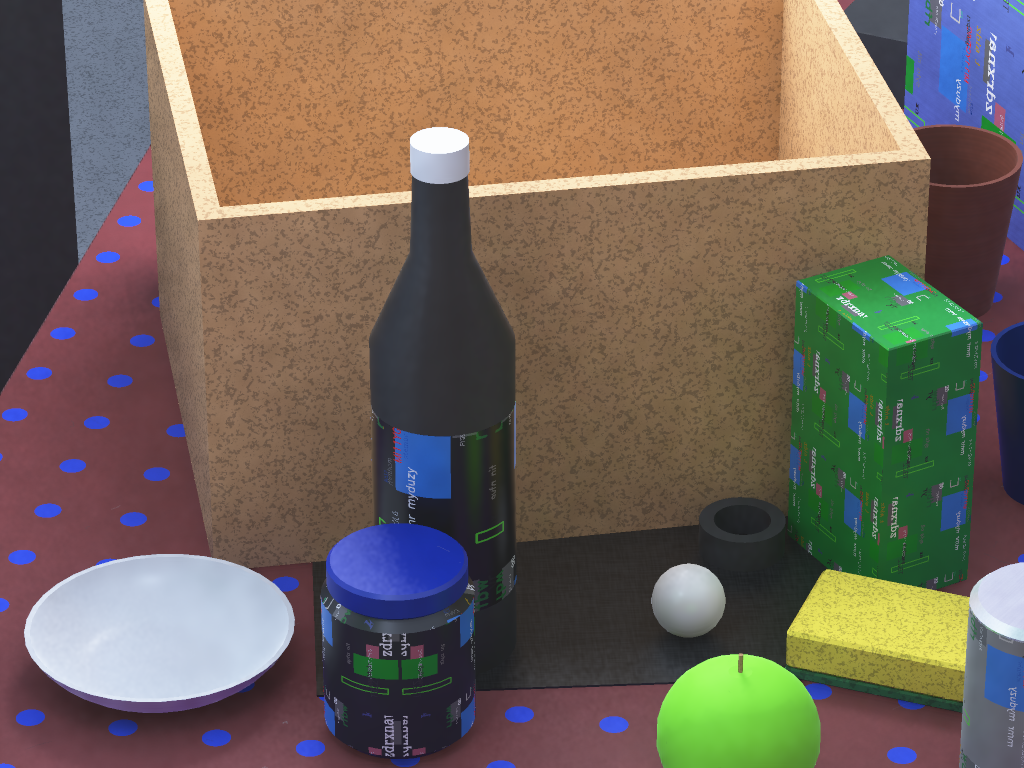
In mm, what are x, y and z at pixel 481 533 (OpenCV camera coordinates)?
(-16, 78, 2146)

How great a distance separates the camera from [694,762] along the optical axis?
204.1cm

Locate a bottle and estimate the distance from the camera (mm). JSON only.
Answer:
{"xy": [448, 393], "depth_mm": 2097}

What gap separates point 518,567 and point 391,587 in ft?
0.706

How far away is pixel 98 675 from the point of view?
7.163 ft

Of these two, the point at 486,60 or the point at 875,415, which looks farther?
the point at 486,60

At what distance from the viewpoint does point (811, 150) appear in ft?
8.038

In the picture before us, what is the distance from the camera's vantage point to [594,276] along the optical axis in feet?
7.307

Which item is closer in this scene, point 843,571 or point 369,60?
point 843,571

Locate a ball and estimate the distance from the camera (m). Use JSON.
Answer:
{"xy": [688, 600], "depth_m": 2.193}

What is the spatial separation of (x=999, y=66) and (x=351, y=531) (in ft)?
1.880

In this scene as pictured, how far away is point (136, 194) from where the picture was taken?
2678 millimetres

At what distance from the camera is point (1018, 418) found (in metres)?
2.305

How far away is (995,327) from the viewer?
251.9 cm

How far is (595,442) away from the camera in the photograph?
7.479 feet

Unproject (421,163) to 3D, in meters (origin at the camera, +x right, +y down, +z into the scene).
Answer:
(-0.046, -0.111, 2.061)

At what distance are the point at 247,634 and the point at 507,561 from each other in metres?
0.151

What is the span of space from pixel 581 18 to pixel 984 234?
0.912 feet

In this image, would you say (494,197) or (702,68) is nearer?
(494,197)
